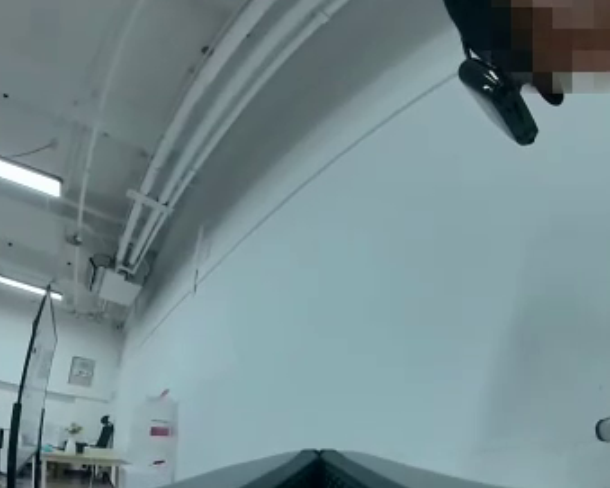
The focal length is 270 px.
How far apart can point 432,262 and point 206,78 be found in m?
1.405

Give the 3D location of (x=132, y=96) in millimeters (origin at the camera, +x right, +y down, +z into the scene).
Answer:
(-1463, -1354, 2147)

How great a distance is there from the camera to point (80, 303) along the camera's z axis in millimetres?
4331

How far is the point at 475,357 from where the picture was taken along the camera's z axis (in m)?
0.445

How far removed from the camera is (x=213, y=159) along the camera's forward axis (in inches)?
114.48

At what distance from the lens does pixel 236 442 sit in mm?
881

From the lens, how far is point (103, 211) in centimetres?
309.1

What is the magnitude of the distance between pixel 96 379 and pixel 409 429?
6349mm

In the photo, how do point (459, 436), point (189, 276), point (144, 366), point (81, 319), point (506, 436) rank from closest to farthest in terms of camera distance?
point (506, 436), point (459, 436), point (189, 276), point (144, 366), point (81, 319)

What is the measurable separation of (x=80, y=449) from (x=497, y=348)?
3.470 metres

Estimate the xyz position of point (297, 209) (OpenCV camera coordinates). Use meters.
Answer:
(-0.032, -0.152, 1.229)

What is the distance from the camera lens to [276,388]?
0.846 metres

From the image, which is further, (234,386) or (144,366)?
(144,366)

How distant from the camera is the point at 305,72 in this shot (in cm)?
198.5

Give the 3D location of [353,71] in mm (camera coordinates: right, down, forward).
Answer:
(246, -946, 1425)

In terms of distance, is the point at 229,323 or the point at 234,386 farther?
the point at 229,323

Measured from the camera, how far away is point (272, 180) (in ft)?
5.168

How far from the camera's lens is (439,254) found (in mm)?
618

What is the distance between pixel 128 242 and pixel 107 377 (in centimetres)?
406.3

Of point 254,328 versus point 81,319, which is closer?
point 254,328

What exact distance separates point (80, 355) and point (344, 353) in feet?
20.262

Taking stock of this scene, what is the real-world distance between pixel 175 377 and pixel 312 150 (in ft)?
5.636

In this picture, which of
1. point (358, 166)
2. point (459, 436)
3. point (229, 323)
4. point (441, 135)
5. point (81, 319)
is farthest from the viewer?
point (81, 319)
